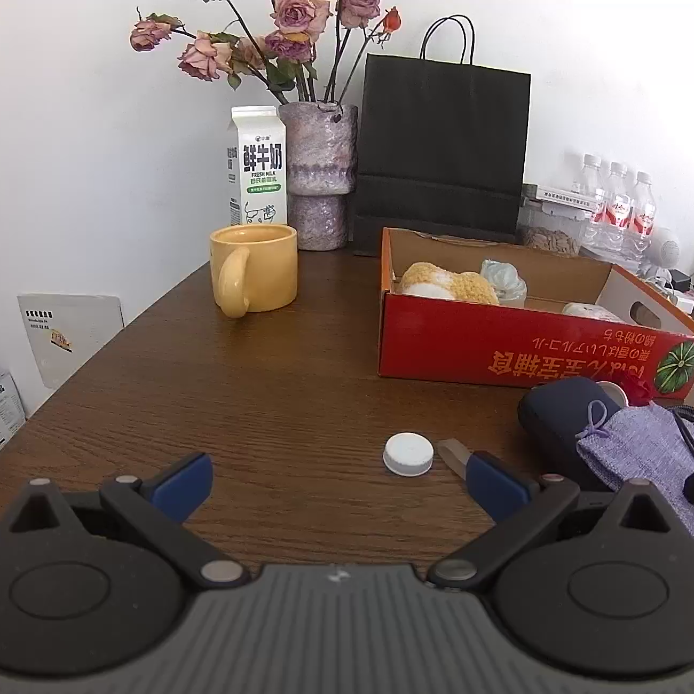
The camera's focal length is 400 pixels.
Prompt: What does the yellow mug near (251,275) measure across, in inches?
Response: Close to 3.7 in.

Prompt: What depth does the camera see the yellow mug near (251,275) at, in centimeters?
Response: I'd estimate 38.7 cm.

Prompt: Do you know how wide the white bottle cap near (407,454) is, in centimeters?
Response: 3.0 cm wide.

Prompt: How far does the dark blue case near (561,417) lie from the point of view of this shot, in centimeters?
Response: Estimated at 21.5 cm.

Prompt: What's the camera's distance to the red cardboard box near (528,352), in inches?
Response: Looks like 11.2 in.

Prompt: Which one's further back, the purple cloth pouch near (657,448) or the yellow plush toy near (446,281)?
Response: My answer is the yellow plush toy.

